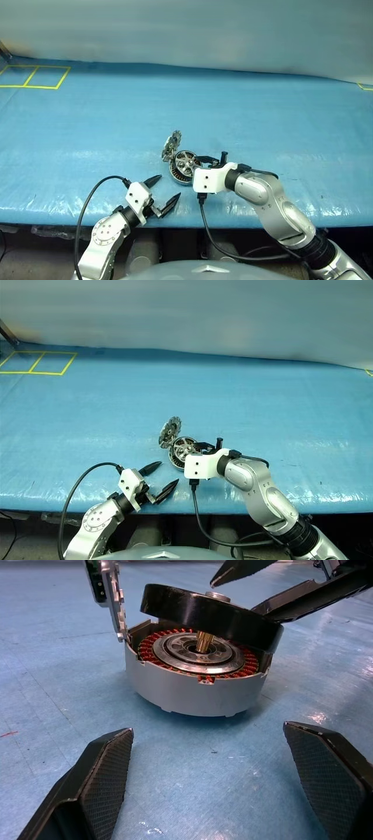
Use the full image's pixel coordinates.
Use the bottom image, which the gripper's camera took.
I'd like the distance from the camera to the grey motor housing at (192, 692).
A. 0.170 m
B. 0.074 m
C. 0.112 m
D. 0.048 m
C
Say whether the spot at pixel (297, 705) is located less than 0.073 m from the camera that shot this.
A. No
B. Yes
A
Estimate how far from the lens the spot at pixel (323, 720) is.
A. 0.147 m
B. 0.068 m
A
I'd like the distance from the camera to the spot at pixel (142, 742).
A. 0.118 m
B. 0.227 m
A
